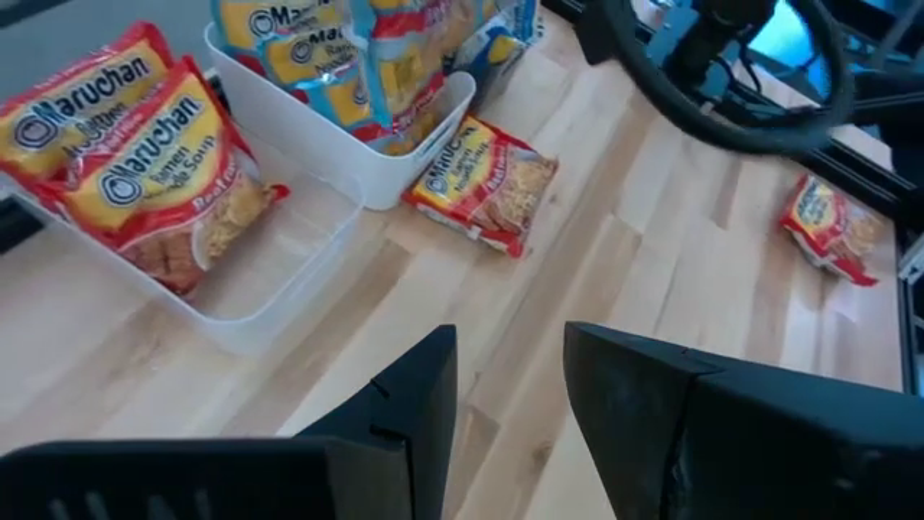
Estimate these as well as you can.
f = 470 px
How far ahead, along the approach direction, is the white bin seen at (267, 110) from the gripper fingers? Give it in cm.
30.2 cm.
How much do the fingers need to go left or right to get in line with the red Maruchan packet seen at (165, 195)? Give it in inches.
Left by 8.1 in.
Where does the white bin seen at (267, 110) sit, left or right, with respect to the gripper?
Left.
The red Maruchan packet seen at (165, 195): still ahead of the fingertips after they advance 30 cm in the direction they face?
No.
